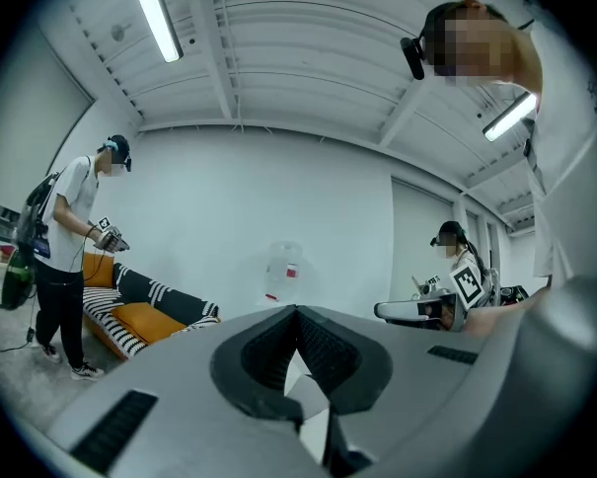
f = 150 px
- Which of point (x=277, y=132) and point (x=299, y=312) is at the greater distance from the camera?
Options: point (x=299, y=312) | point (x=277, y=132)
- point (x=277, y=132)
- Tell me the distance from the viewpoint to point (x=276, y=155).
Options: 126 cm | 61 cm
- 126 cm
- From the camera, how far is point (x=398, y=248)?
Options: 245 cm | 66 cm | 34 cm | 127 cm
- 127 cm
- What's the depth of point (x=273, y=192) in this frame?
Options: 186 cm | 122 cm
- 122 cm
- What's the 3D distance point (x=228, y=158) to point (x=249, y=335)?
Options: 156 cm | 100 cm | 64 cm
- 156 cm
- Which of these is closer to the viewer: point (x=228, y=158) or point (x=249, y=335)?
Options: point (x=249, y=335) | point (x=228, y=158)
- point (x=249, y=335)
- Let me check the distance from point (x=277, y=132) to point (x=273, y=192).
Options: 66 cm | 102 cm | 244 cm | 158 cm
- 66 cm
